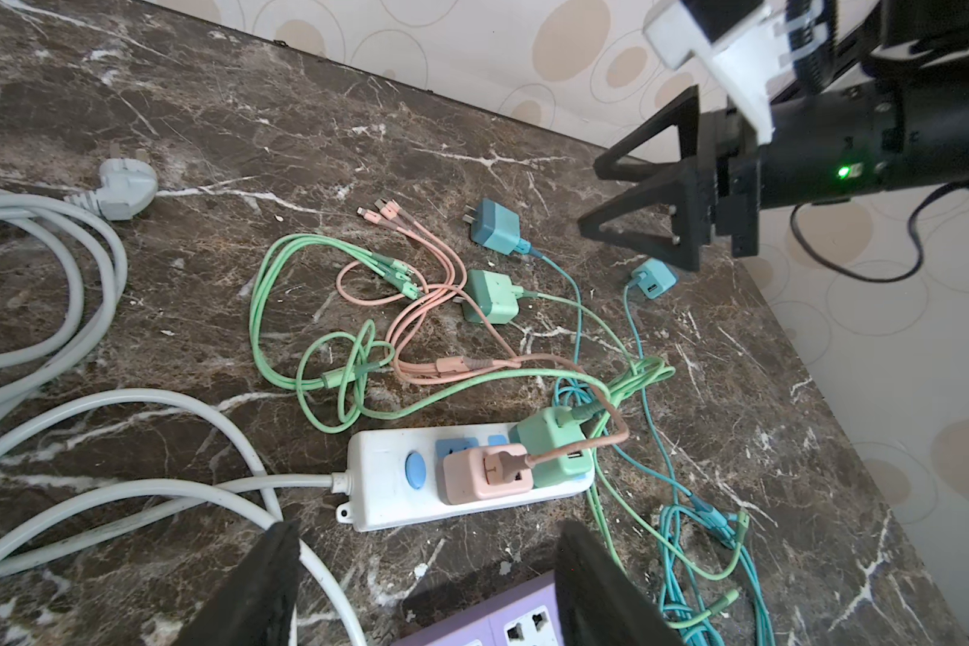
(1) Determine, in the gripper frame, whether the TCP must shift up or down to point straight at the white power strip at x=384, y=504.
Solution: Down
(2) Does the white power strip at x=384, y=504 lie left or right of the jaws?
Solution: Left
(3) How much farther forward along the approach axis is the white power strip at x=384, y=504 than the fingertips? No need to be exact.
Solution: 0.10 m
